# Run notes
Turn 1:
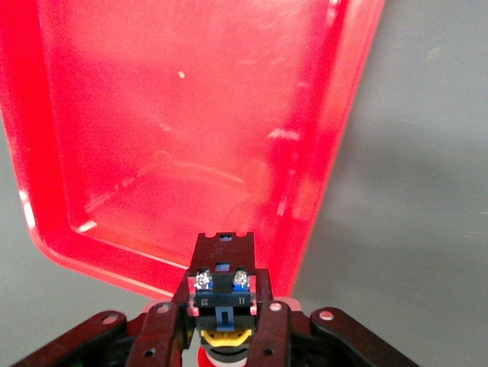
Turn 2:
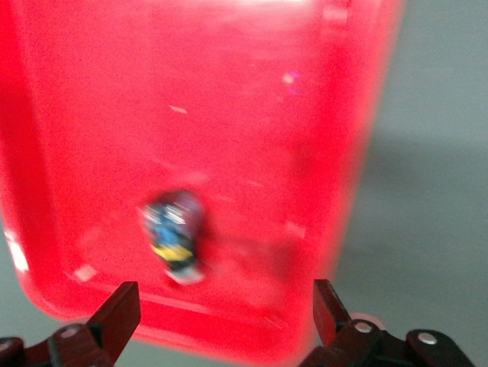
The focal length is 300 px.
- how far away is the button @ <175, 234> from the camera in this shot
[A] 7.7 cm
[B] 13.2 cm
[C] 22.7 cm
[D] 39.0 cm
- C
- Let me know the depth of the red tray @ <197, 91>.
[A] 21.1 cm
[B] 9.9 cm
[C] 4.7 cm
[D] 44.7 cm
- A
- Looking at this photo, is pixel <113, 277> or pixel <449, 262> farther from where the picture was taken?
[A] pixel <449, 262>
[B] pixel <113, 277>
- B
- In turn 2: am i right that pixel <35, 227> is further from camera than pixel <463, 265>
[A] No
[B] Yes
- B
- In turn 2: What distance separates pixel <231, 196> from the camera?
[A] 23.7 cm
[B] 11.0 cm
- A
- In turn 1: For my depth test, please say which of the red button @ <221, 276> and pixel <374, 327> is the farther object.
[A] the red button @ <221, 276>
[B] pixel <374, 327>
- B
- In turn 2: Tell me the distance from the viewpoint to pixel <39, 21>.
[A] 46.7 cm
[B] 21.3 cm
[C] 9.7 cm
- B
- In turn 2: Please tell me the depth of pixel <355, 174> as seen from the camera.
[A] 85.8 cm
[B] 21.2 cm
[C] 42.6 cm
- B
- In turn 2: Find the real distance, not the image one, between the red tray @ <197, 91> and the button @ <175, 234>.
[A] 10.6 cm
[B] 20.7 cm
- A
